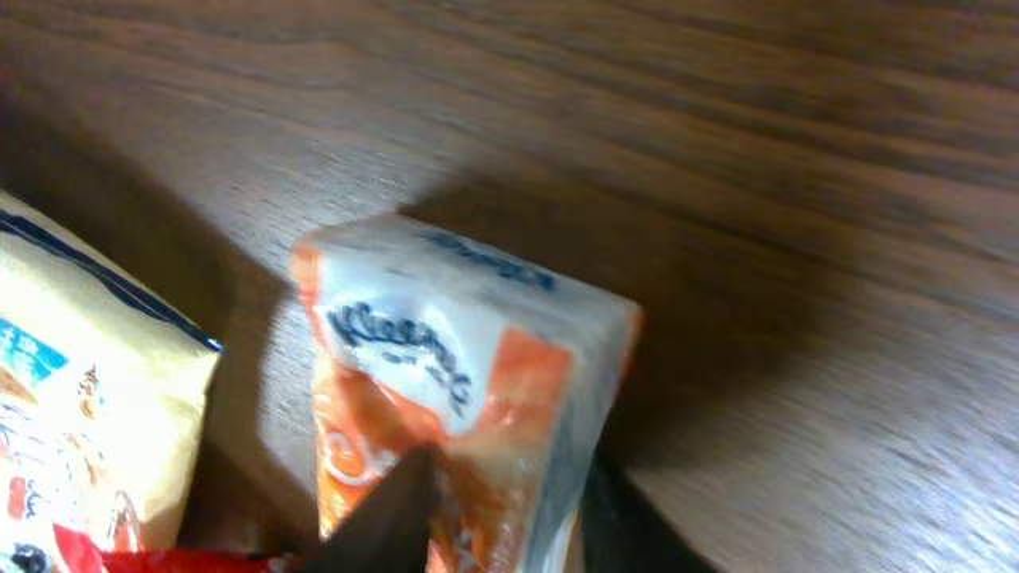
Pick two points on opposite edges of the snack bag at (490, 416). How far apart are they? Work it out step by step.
Physical size ≈ 4.9 cm
Edge pixels: (317, 362), (593, 449)
Size in pixels = √((593 − 317)² + (449 − 362)²) = 289 px
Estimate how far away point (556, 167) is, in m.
0.085
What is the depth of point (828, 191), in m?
0.068
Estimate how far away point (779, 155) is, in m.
0.069
